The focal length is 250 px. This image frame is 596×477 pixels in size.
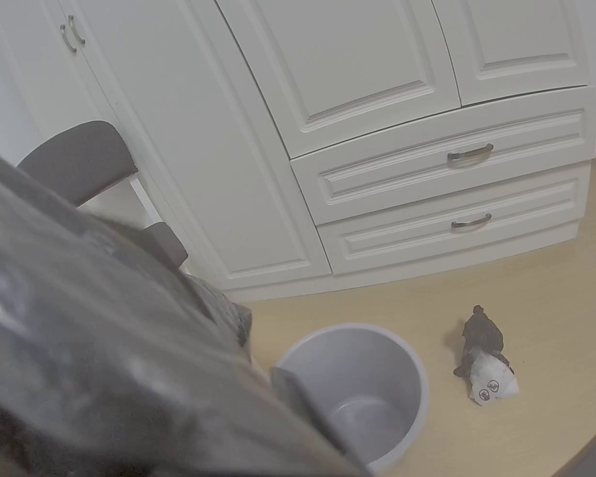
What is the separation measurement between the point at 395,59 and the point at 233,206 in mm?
523

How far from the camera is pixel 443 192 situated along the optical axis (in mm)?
557

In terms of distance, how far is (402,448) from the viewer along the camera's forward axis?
0.222 metres

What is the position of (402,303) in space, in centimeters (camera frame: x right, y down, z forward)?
(29.7, 17.8, 67.8)

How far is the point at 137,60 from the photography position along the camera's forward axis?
45.8 centimetres

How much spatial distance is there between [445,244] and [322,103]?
0.478 meters

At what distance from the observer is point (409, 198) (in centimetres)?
58.0

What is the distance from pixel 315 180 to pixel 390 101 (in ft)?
0.785

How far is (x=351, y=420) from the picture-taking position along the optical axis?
45.2 cm

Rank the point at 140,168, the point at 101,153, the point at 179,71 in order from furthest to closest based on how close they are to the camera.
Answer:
the point at 140,168
the point at 101,153
the point at 179,71

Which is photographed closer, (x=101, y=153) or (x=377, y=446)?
(x=377, y=446)

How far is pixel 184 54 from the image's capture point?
0.454 m

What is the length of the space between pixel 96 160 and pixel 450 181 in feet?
2.932

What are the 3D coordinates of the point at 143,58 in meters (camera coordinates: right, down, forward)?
(-0.359, -0.447, 0.456)

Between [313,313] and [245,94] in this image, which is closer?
[245,94]

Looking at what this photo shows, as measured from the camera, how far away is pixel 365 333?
388mm

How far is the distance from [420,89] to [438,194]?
237mm

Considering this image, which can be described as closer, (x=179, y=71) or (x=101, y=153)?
(x=179, y=71)

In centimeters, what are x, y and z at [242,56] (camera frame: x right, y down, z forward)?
(-10.5, -38.9, 45.5)

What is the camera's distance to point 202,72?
1.567 ft

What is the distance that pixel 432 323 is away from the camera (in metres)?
0.593

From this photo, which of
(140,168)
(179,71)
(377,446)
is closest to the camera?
(377,446)

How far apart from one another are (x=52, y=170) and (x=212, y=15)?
0.562m
